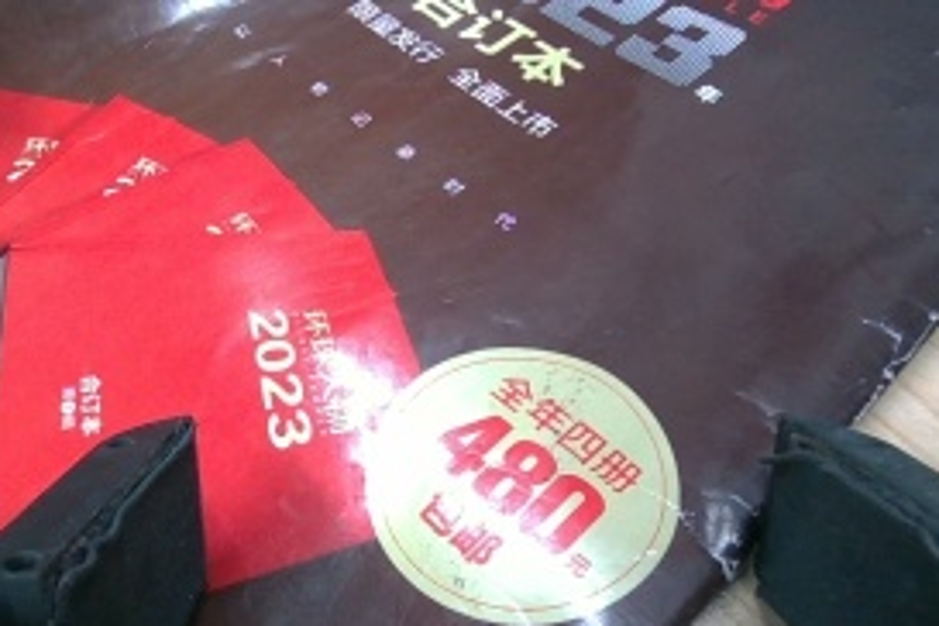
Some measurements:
Query: When the round gold sticker is moved to the cover near (686, 197), does it go right or left in the photo?
Result: Right.
Query: Is the round gold sticker too wide for gripper fingers that max out at 90 mm?
Result: No.
Query: As seen in the frame, should the cover near (686, 197) be carried up or down to reach the round gold sticker?
Result: Down.
